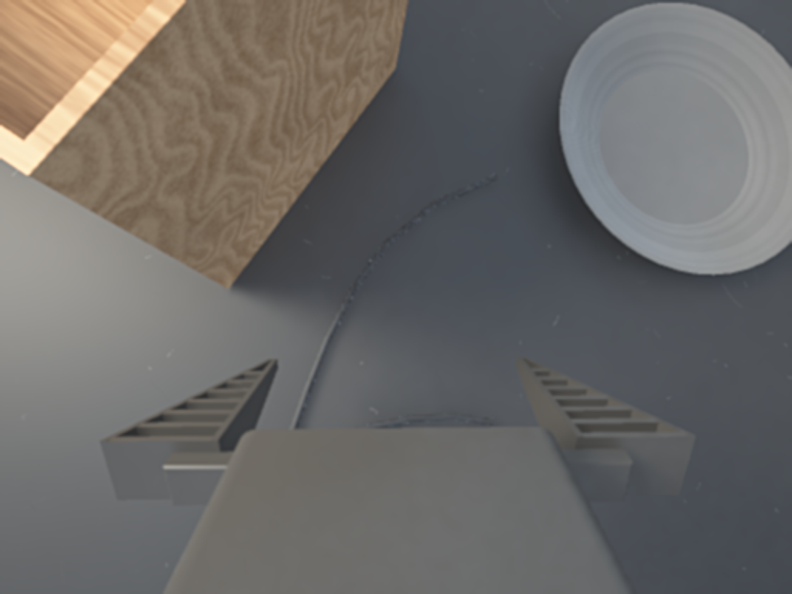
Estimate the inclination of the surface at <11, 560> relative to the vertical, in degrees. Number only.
90
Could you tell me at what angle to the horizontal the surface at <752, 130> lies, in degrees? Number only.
24
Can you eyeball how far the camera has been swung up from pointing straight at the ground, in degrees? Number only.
10
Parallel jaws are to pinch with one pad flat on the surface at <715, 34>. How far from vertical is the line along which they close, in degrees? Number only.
27
